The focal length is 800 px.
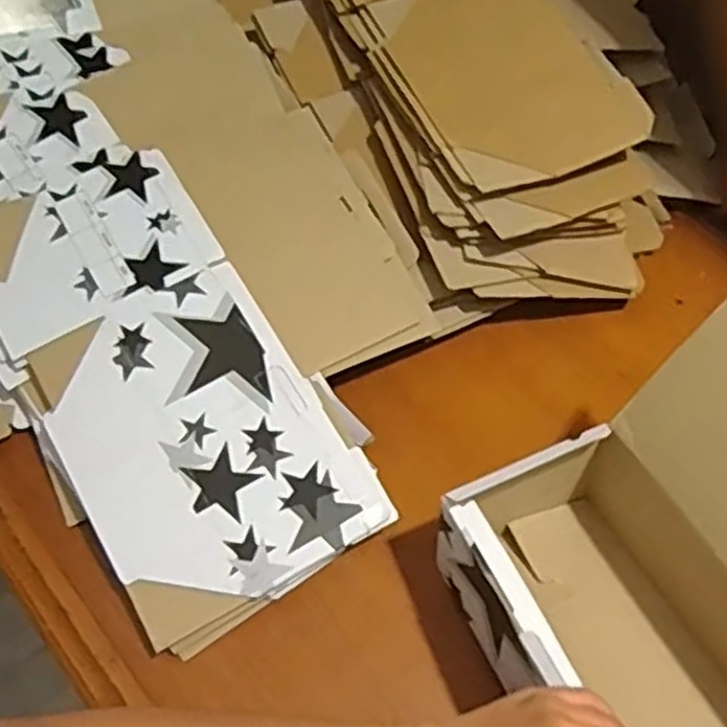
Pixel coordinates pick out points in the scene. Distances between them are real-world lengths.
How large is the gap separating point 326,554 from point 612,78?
522 millimetres

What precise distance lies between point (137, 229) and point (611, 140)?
0.440m

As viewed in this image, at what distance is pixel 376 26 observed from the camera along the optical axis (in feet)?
2.741

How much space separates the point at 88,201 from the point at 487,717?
56.4 cm

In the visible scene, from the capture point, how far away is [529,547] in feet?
2.059

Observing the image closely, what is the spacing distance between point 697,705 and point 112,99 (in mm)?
744

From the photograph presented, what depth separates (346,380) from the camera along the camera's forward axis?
0.714 metres

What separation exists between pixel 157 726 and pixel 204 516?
249 millimetres

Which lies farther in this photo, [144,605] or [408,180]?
[408,180]

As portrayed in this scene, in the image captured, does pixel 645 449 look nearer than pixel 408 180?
Yes

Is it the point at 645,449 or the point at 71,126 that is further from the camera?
the point at 71,126

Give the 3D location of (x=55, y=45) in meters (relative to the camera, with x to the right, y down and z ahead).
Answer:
(-0.303, -0.309, 0.816)

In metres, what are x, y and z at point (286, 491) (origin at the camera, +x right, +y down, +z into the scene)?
(-0.062, 0.103, 0.627)

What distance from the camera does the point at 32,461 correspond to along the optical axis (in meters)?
0.674

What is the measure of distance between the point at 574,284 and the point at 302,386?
284 millimetres

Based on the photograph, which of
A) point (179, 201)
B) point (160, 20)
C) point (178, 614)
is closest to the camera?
point (178, 614)

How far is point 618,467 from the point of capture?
64.9cm

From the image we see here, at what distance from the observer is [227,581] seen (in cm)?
59.4

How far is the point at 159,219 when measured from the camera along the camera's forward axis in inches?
28.93

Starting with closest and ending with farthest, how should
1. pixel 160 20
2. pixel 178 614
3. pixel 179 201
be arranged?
pixel 178 614 → pixel 179 201 → pixel 160 20

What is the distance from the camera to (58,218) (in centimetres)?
73.0

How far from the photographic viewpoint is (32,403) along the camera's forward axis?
68.1cm

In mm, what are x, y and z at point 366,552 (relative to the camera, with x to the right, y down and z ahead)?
(2, 156, 638)
